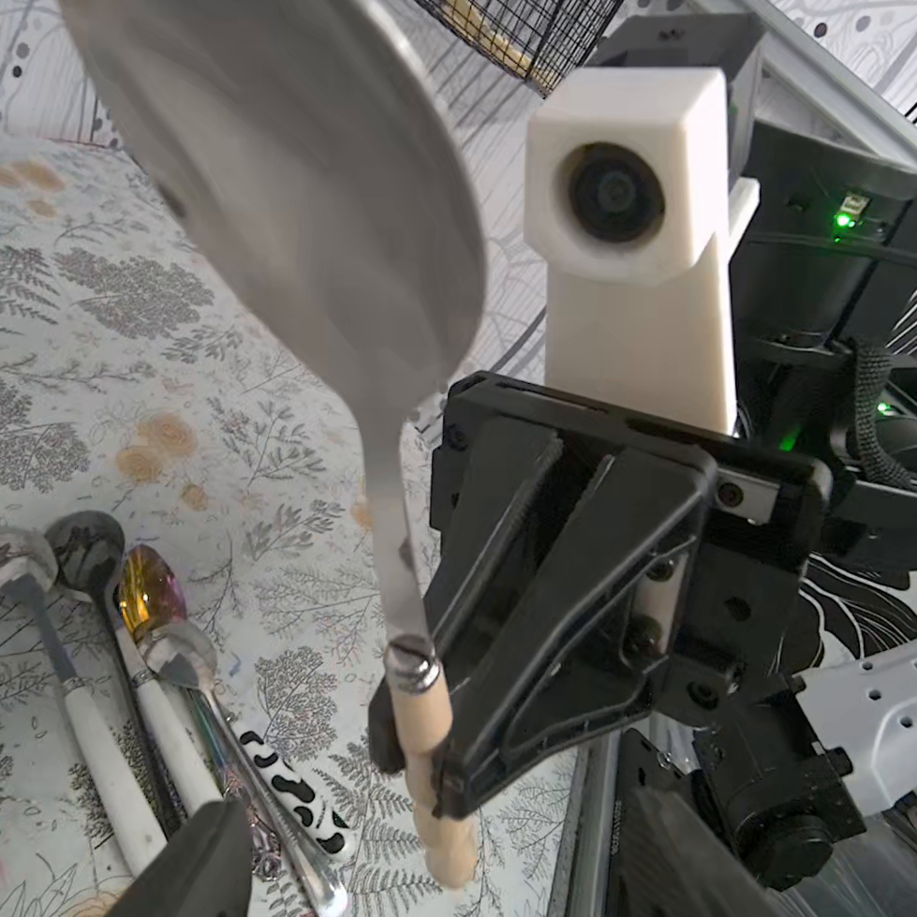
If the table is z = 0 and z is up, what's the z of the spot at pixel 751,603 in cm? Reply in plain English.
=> Its height is 24.1 cm.
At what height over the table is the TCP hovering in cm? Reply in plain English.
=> The drop is 21.1 cm.
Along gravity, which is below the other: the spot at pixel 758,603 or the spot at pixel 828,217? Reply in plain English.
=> The spot at pixel 758,603 is lower.
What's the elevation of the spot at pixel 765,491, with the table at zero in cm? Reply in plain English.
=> It's 26.3 cm up.
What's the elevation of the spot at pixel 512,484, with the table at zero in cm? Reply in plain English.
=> It's 23.1 cm up.
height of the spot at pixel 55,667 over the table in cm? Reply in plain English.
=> It's 0.0 cm up.
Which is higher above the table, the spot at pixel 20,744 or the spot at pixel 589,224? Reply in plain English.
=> It's the spot at pixel 589,224.
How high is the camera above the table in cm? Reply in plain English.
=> The camera is at 28.8 cm.
